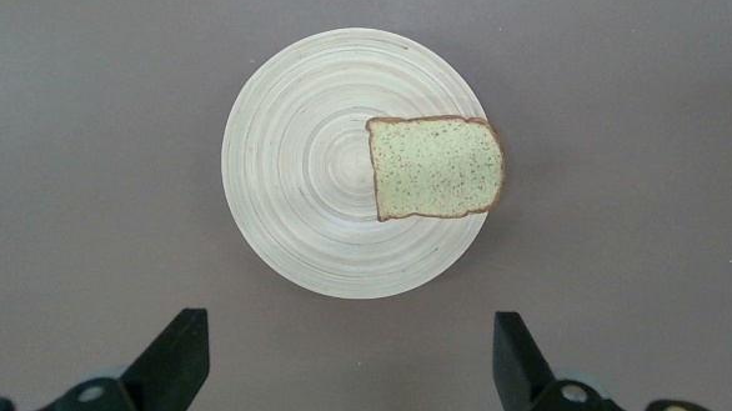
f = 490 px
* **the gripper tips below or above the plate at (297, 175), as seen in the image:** below
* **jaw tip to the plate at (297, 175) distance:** 16 inches
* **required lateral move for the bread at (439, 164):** right
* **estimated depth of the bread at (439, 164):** 20 inches
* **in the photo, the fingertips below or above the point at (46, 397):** above
